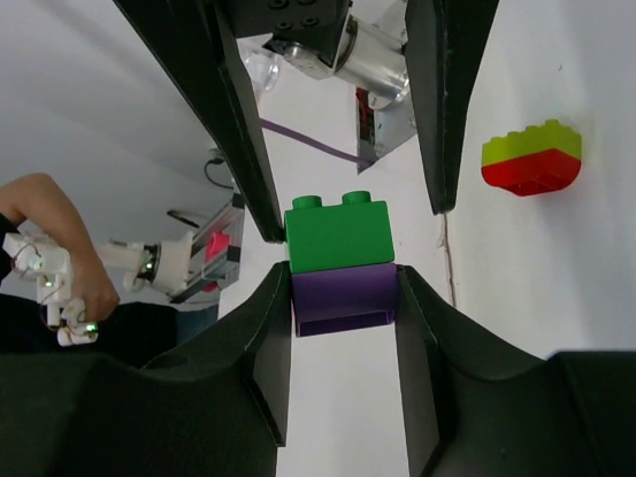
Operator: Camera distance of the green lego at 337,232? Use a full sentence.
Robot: In camera coordinates, the green lego at 337,232 has a depth of 13.5 centimetres.
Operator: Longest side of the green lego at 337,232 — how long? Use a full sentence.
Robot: The physical length of the green lego at 337,232 comes to roughly 3.1 centimetres.
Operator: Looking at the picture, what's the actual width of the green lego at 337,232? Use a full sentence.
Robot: To fit around the green lego at 337,232, the fingers should spread 1.9 centimetres.
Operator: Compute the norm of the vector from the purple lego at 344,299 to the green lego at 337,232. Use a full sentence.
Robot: Between the purple lego at 344,299 and the green lego at 337,232, the distance is 2.0 centimetres.
